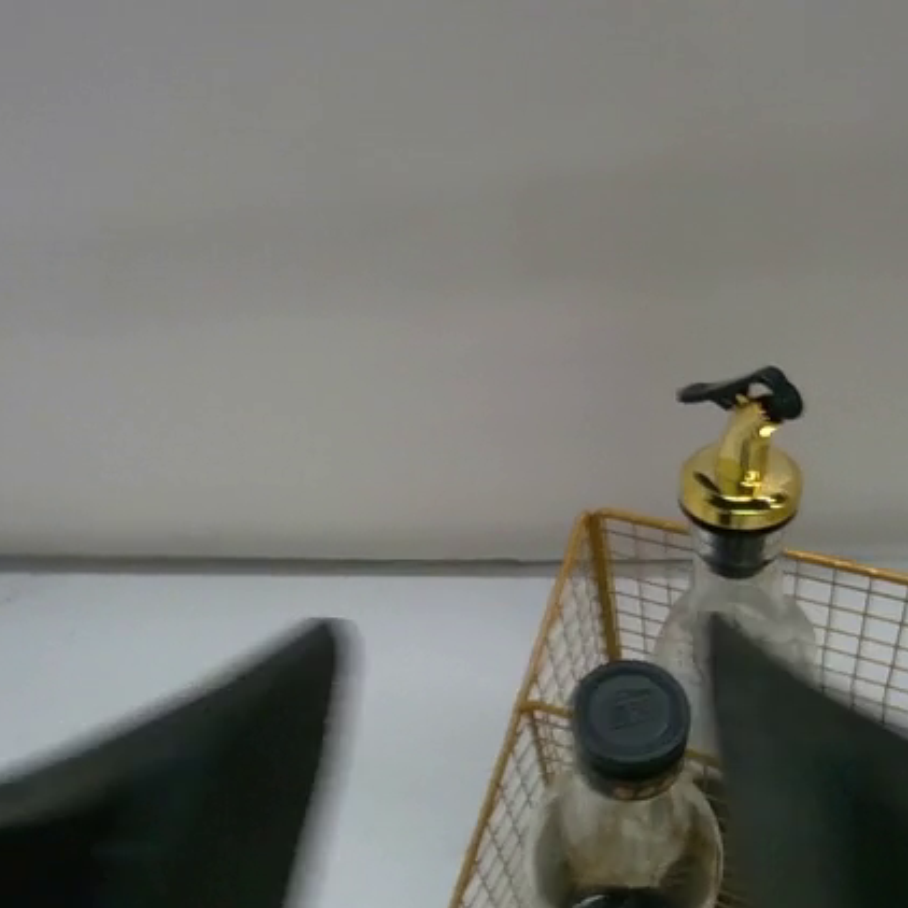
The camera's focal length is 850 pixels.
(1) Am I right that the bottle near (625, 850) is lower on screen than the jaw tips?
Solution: Yes.
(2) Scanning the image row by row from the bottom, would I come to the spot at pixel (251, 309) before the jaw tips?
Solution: No.
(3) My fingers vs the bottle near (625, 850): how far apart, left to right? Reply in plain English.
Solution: The lateral offset of the bottle near (625, 850) from the gripper fingertips is 0.026 meters to the right.
